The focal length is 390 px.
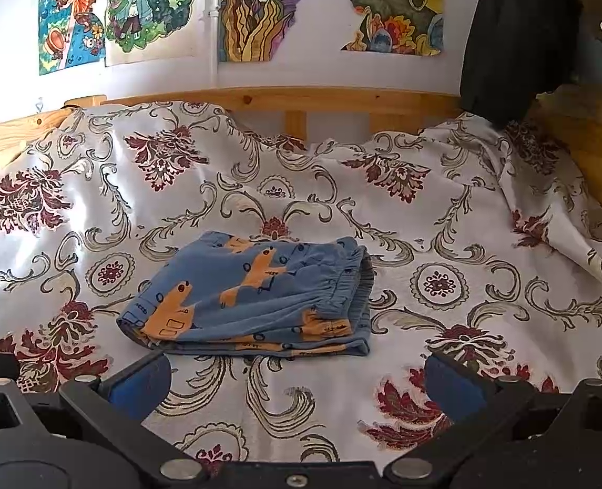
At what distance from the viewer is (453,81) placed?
33.03 inches

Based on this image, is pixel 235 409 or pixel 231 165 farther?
pixel 231 165

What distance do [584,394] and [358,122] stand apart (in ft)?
2.748

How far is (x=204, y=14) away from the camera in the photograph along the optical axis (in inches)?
32.34

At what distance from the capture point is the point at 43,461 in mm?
48

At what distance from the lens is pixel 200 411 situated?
268 mm

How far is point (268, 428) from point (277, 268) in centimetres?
18.0

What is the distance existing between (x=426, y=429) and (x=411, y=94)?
0.739 metres

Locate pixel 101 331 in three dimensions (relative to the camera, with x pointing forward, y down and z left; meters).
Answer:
(0.347, 0.084, 0.197)

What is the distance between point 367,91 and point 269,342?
66.6 cm

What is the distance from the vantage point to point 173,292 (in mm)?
372

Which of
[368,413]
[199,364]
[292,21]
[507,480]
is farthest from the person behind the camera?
[292,21]

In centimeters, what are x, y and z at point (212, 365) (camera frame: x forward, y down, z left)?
(30.7, 9.9, 7.3)

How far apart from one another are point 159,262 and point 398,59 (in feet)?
2.329

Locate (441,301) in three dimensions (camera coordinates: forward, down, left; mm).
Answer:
(384, 57, -145)

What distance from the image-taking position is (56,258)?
441 millimetres

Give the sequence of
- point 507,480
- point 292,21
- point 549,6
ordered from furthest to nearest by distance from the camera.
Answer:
point 292,21
point 549,6
point 507,480

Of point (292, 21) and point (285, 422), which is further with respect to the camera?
point (292, 21)

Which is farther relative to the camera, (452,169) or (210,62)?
(210,62)

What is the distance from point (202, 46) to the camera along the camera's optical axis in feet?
2.794

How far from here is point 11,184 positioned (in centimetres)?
49.0

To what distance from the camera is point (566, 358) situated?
27.8 cm

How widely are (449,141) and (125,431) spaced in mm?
697
